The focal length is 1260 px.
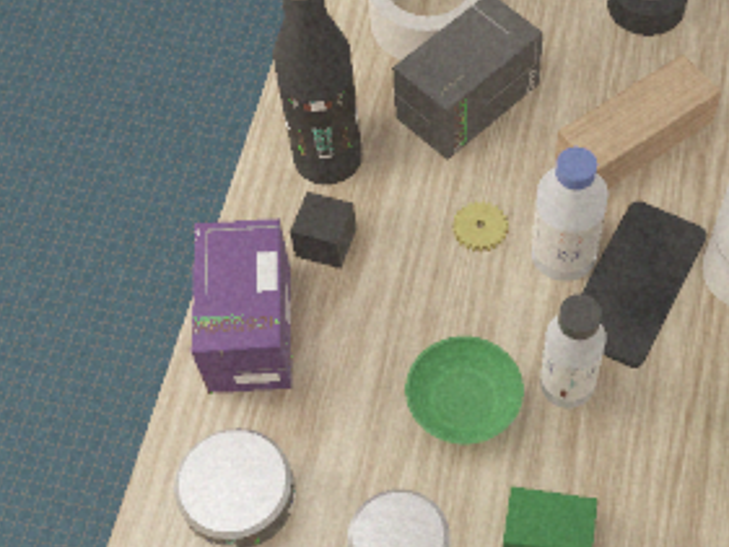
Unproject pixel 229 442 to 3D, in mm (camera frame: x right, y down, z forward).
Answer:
(-98, 124, 932)

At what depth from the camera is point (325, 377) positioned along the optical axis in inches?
39.04

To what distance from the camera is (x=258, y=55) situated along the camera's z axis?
237.7 centimetres

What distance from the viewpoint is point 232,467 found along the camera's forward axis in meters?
0.922

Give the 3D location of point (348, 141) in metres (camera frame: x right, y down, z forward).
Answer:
(-0.012, -0.109, 1.042)

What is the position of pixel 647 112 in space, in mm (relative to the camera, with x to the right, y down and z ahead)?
(236, -134, 1043)

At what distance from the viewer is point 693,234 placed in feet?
3.362

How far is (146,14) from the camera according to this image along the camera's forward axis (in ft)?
8.016

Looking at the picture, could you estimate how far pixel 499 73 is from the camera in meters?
1.050

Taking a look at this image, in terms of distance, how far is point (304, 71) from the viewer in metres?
0.956

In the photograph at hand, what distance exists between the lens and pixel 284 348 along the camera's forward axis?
952mm

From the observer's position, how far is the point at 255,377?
0.968m
